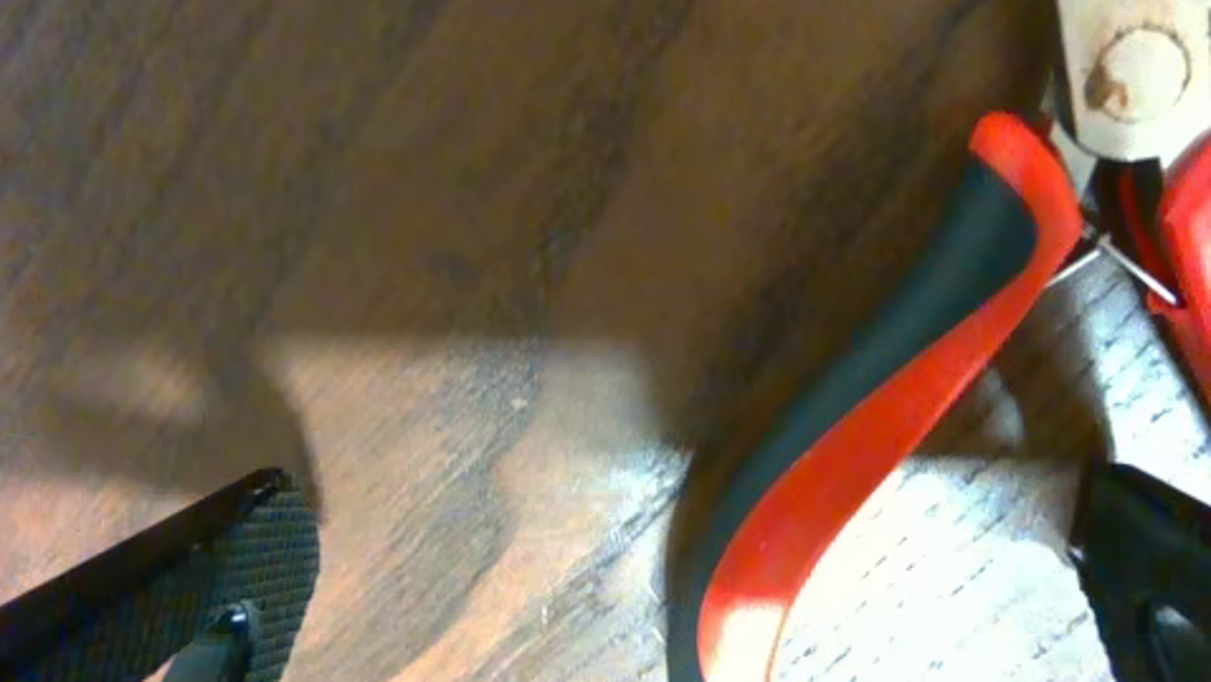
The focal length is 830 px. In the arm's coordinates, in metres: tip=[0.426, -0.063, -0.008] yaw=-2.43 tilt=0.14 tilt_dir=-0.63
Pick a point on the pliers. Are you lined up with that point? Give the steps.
Pliers: pixel (1136, 122)
Going straight down, the gripper lands at: (680, 536)
Gap right in the picture ≈ 0.040 m
Gap up in the picture ≈ 0.050 m
Picture right, in the arm's axes = (cos(yaw), sin(yaw)) = (cos(-2.43), sin(-2.43)) = (-0.757, -0.653)
Picture up, in the arm's axes = (-sin(yaw), cos(yaw)) = (0.653, -0.757)
Move = gap right × picture right + gap up × picture up = 0.040 × (-0.757, -0.653) + 0.050 × (0.653, -0.757) = (0.002, -0.064) m
New position = tip + move = (0.426, -0.063) + (0.002, -0.064) = (0.428, -0.127) m
Length of the move = √(0.002² + (-0.064)²) = 0.064 m
Lined up (within 0.02 m)? 0.064 ≥ 0.02, so no
